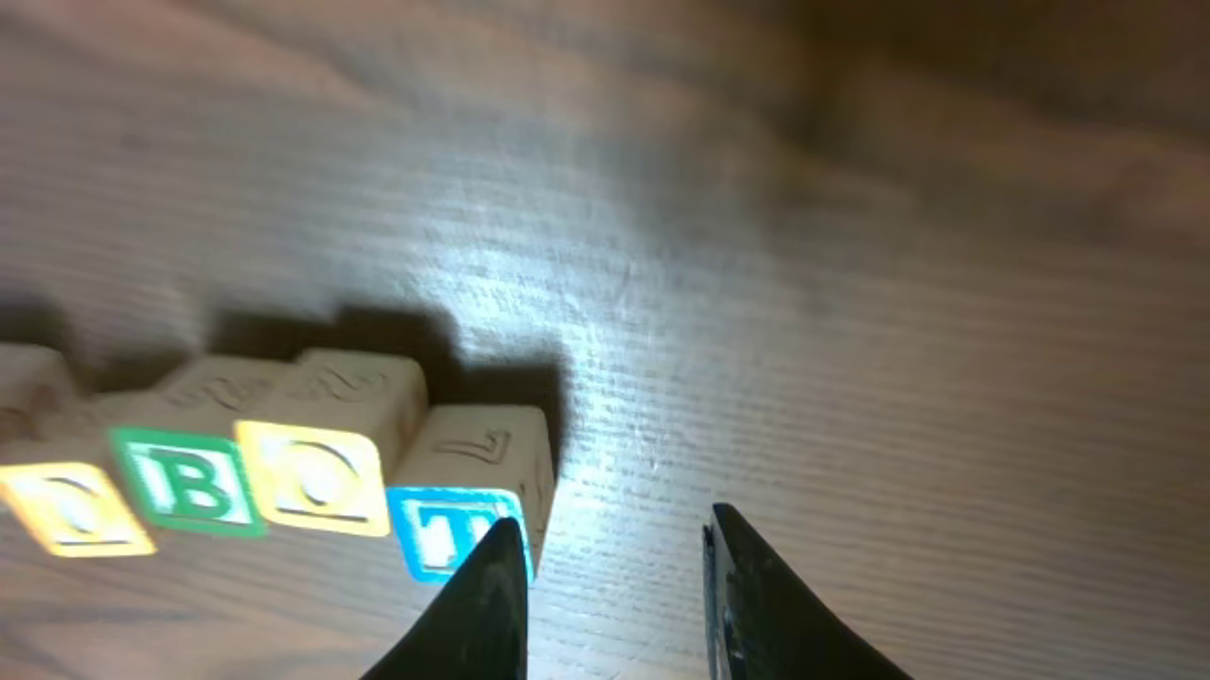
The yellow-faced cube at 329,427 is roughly 3 cm across.
